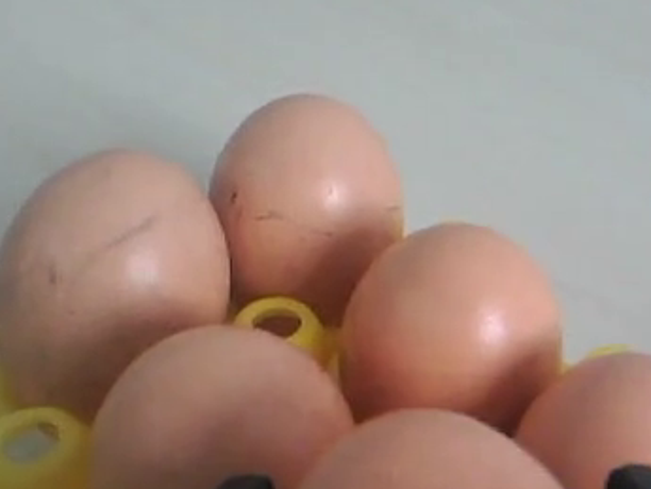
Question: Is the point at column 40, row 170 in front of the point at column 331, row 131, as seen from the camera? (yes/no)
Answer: no

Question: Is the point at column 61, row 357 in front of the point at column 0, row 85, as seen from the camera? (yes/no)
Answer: yes

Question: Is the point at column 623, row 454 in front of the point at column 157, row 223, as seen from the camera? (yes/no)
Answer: yes

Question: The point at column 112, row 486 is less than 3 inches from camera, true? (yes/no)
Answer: no

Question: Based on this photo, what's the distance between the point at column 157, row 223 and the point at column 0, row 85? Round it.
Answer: 7 inches

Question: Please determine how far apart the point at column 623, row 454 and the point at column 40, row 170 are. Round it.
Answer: 8 inches

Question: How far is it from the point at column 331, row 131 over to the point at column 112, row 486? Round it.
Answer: 3 inches

